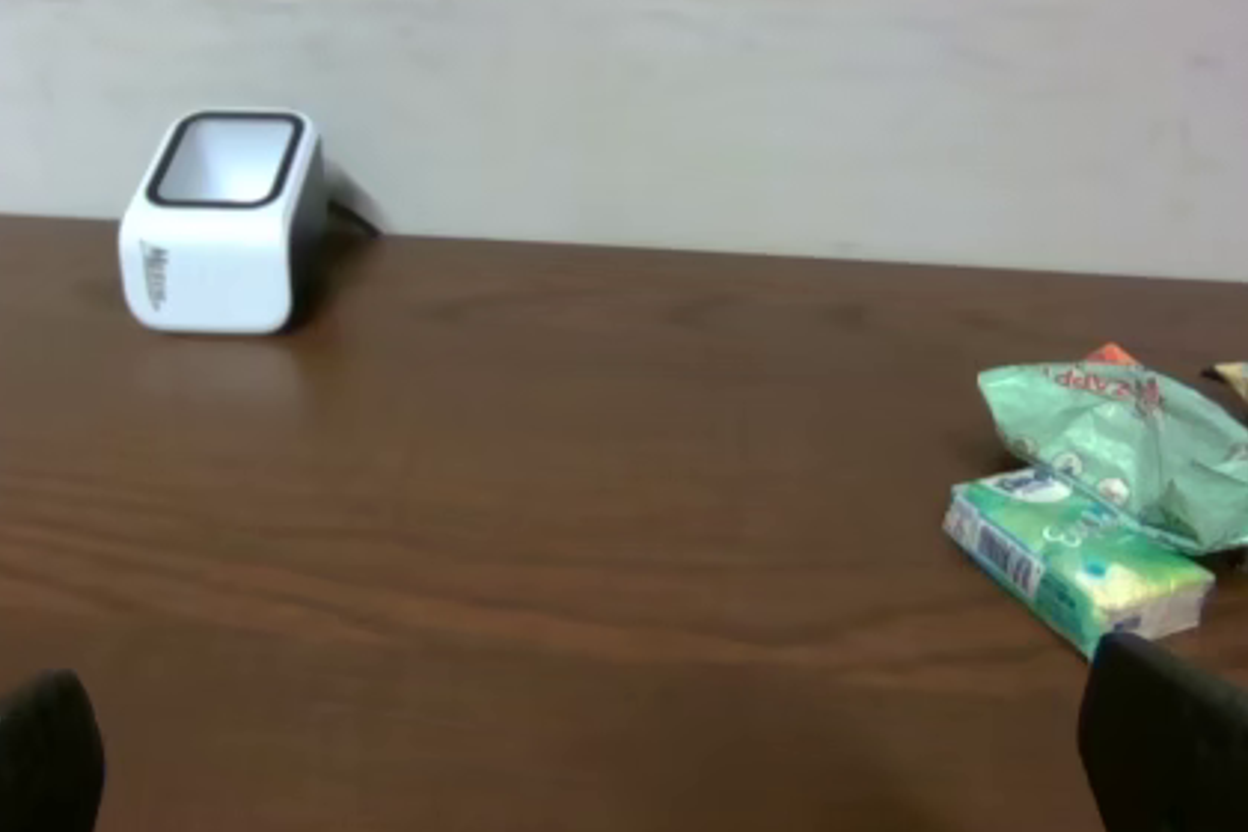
Question: In this gripper camera view, is the teal packet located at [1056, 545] too wide to fit between fingers that open to 10 cm?
Answer: no

Question: how far and which way, in camera directions (left/right, up/down, forward/back), is the green snack bag located at [1094, 420] from the teal packet located at [1056, 545]? A rough figure will do.
Answer: right by 2 cm / up by 4 cm / forward by 2 cm

